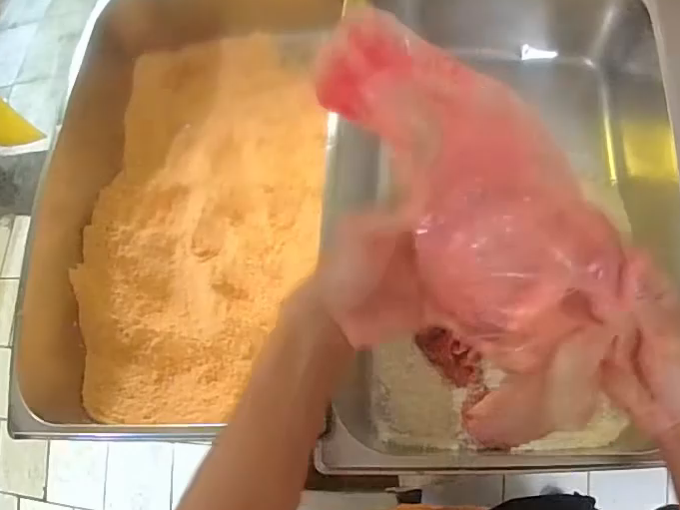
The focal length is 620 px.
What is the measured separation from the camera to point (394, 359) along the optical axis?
58.7 centimetres

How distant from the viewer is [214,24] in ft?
2.419

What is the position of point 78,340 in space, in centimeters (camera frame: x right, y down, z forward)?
(-27.7, 7.4, 59.7)

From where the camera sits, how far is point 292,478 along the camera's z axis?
0.365m

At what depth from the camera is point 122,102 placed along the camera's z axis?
2.333ft

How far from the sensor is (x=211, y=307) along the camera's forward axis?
0.612m

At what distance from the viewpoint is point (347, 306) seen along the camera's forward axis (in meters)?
0.377

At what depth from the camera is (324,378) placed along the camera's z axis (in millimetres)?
386

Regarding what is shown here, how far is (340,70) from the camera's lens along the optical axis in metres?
0.363

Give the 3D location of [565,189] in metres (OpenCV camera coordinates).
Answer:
(0.123, -0.039, 0.325)

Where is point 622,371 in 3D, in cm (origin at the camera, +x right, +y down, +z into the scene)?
(16.4, 6.6, 32.5)

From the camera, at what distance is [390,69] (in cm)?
33.4
